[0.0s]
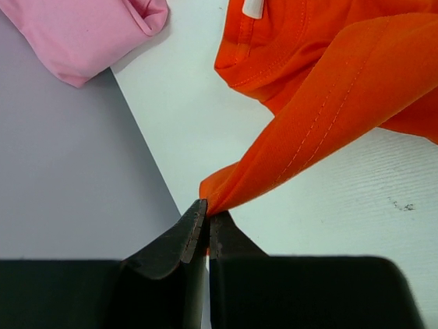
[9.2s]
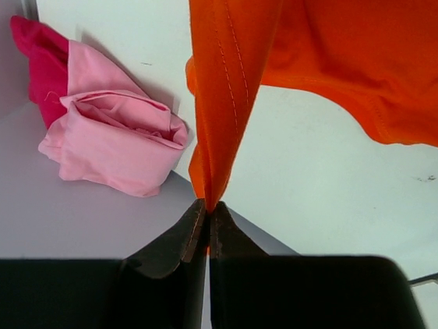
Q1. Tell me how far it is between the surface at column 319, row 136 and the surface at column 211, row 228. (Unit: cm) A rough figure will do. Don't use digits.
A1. thirty centimetres

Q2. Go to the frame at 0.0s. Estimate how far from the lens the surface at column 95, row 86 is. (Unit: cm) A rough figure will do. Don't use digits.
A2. forty-five centimetres

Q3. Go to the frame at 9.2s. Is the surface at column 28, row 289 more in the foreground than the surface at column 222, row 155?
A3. yes

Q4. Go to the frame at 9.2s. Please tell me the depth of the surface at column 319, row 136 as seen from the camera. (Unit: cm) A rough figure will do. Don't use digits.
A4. thirty-seven centimetres

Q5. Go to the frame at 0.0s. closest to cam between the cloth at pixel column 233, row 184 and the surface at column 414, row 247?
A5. the cloth at pixel column 233, row 184

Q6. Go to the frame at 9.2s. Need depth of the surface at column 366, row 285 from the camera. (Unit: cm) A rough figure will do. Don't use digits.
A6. three centimetres

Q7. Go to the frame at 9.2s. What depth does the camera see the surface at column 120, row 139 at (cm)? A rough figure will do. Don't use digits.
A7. forty-five centimetres

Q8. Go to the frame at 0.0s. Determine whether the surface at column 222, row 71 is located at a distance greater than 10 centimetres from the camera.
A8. yes

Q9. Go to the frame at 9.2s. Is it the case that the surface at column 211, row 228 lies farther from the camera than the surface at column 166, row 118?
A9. no

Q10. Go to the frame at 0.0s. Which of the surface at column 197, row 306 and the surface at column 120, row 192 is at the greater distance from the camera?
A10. the surface at column 120, row 192

